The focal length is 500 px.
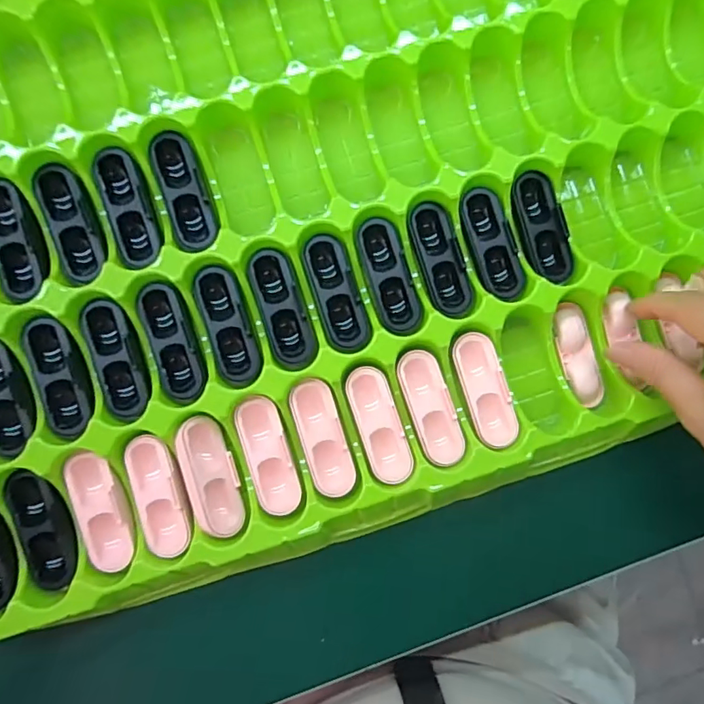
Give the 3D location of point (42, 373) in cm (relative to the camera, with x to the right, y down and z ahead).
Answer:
(-16.5, 1.3, 28.1)

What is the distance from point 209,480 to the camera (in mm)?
270

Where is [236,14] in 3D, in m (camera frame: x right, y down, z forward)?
(-0.063, -0.186, 0.301)

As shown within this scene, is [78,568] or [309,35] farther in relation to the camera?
[309,35]

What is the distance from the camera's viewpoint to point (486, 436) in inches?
10.73

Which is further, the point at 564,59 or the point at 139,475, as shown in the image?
the point at 564,59

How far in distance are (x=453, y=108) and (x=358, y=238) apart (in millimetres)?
97

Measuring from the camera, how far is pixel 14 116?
0.985 ft

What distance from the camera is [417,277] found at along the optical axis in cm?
28.6

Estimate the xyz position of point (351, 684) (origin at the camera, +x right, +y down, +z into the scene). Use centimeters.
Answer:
(0.0, 21.6, 30.9)

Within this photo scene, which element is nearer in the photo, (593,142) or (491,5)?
(593,142)

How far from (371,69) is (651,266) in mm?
187

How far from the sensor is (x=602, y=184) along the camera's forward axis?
0.975 ft

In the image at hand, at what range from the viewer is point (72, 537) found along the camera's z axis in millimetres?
270

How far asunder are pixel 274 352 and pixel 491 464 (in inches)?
5.25

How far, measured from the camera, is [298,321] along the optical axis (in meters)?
0.283

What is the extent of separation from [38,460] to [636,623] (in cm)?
127.4

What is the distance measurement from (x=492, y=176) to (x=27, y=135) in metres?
0.259

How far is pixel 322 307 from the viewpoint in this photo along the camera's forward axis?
28.3 cm

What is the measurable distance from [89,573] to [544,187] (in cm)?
32.6

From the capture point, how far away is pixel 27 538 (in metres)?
0.263
